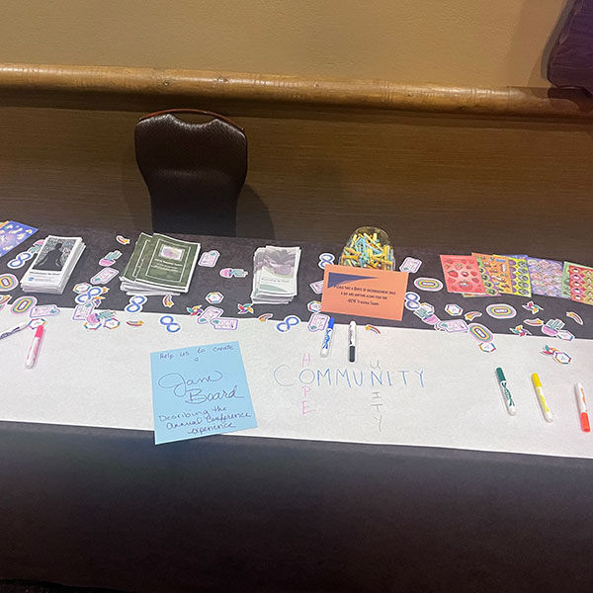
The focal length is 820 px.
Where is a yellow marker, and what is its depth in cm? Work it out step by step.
Pixel: (542, 397)
Edges: (534, 373), (550, 421)
Apparent size = sqrt((550 - 534)^2 + (421 - 373)^2) = 51 px
Physical size: about 11.4 cm
Distance = focal length * physical size / apparent size = 820 * 11.4 / 51 = 183.3 cm
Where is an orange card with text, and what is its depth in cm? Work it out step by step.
Pixel: (364, 292)
Edges: (323, 288), (404, 296)
Apparent size = sqrt((404 - 323)^2 + (296 - 288)^2) = 81 px
Physical size: about 20.1 cm
Distance = focal length * physical size / apparent size = 820 * 20.1 / 81 = 203.5 cm
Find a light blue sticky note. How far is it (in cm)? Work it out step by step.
Pixel: (200, 392)
Edges: (152, 406), (246, 378)
Apparent size = sqrt((246 - 152)^2 + (406 - 378)^2) = 98 px
Physical size: about 22.1 cm
Distance = focal length * physical size / apparent size = 820 * 22.1 / 98 = 184.9 cm
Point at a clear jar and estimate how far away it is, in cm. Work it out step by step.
Pixel: (369, 249)
Edges: (342, 249), (392, 250)
Apparent size = sqrt((392 - 342)^2 + (250 - 249)^2) = 50 px
Physical size: about 13.1 cm
Distance = focal length * physical size / apparent size = 820 * 13.1 / 50 = 214.8 cm
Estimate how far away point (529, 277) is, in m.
2.217
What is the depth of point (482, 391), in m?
1.881
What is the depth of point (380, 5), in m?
2.678
